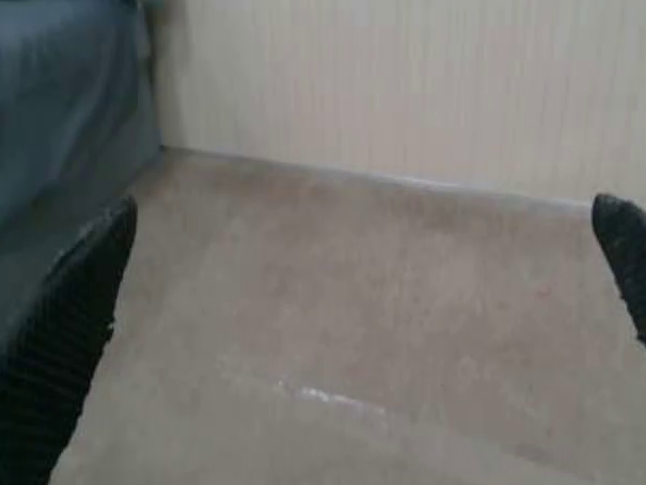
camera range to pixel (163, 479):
59.6 cm
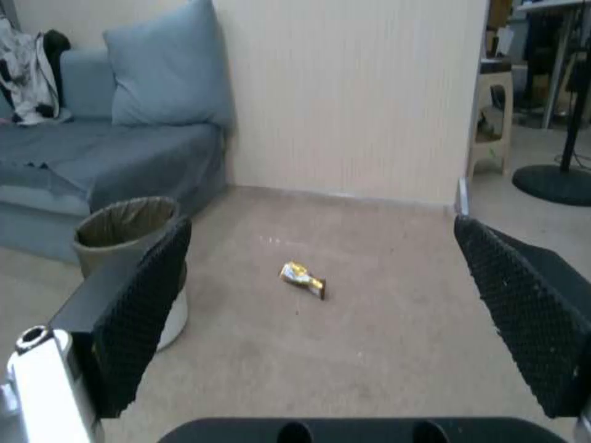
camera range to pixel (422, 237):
124.3 cm
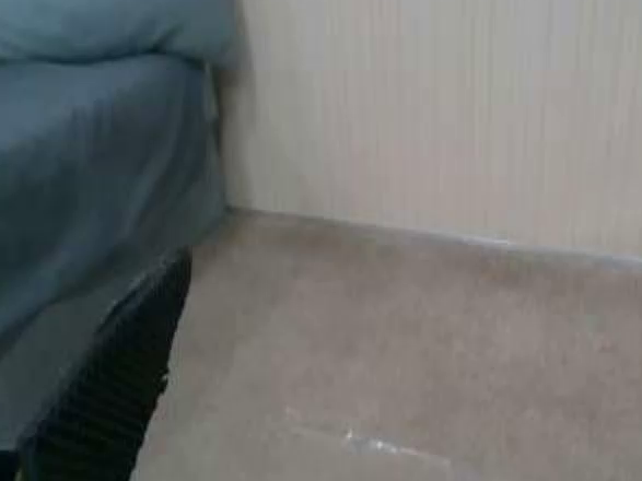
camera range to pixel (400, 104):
98.8 cm
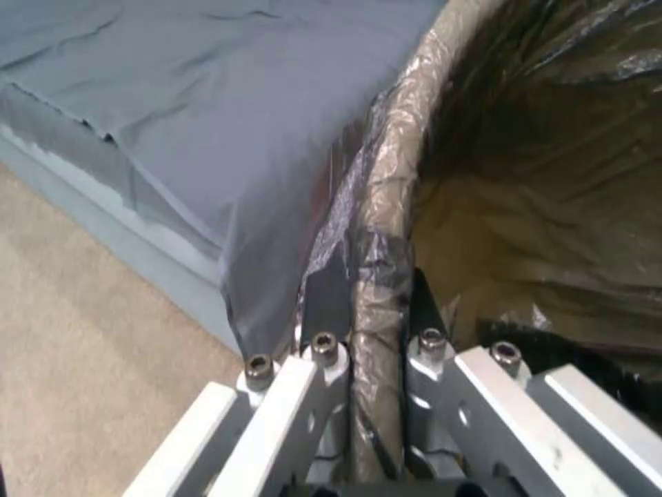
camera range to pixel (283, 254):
41.5 cm
